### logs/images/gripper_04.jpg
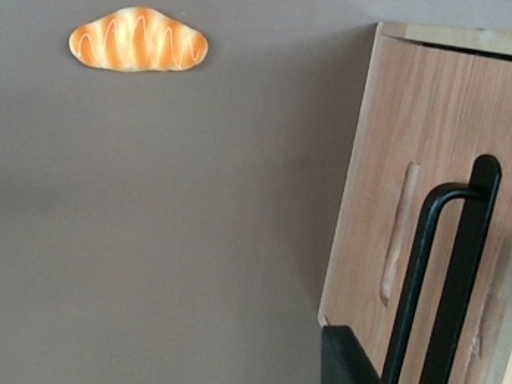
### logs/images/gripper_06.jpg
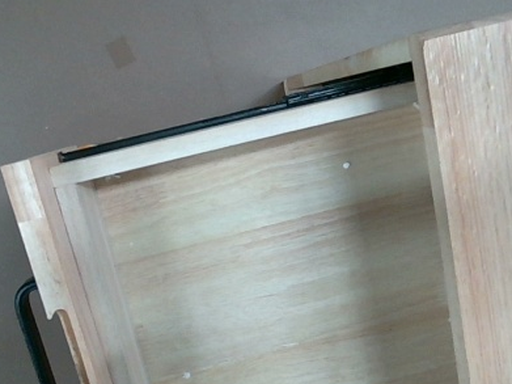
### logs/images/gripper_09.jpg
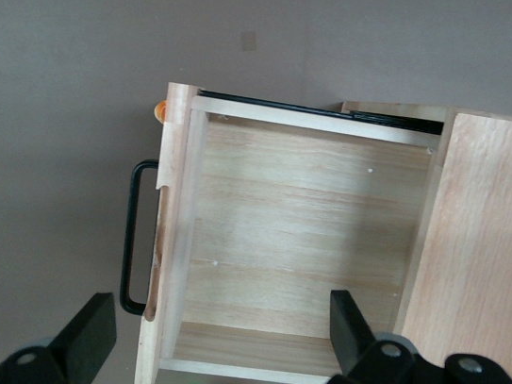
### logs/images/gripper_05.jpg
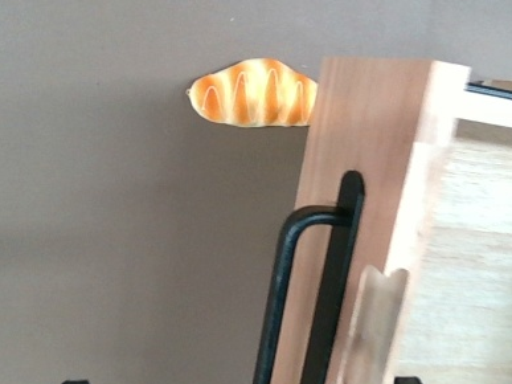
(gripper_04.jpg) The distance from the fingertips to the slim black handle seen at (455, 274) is 0.27 m.
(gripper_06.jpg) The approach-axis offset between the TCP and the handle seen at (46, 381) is 0.18 m.
